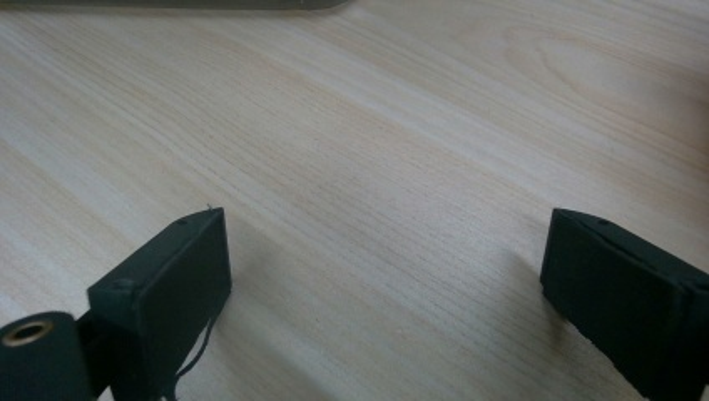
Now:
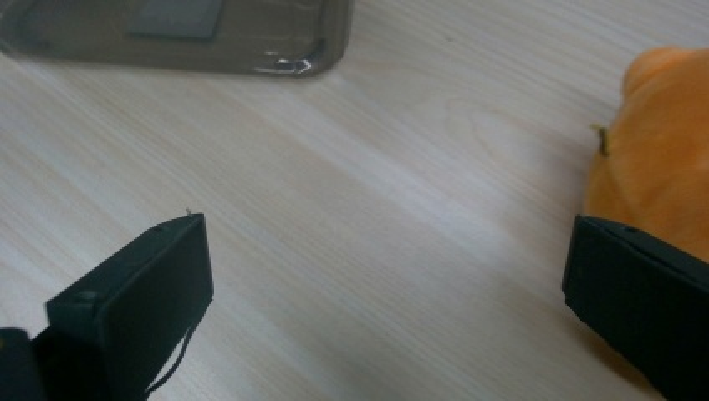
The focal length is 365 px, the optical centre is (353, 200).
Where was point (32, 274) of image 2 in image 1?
out of view
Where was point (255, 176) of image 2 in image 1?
[256, 125]
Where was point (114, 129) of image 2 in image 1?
[72, 78]
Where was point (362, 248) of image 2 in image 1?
[411, 211]
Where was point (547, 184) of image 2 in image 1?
[660, 120]
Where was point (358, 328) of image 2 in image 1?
[417, 326]
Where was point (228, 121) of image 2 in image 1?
[220, 62]
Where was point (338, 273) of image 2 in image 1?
[380, 246]
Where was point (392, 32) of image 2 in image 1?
out of view
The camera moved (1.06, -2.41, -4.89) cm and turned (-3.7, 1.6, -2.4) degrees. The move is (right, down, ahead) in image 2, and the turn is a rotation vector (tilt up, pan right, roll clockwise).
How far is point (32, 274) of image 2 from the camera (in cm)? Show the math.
In image 1: out of view, so can't triangulate
Depth by eye ≈ 14.8 cm
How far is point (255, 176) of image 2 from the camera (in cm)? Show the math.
In image 1: (256, 125)
Lens distortion: small
With the camera's turn undone = (256, 125) rotated by (3.7, -1.6, 2.4) degrees = (247, 95)
Disparity in y = 95 − 176 = -81 px
Pixels from centre = 95 − 200 = -105 px
Depth = (focal length × move down − pixels from centre × move ahead) / disparity = (365 × (-2.41) − (-105) × (-4.89)) / (-81) = (-879.65 − 513.45) / (-81) = -1393.1 / (-81) = 17.2 cm
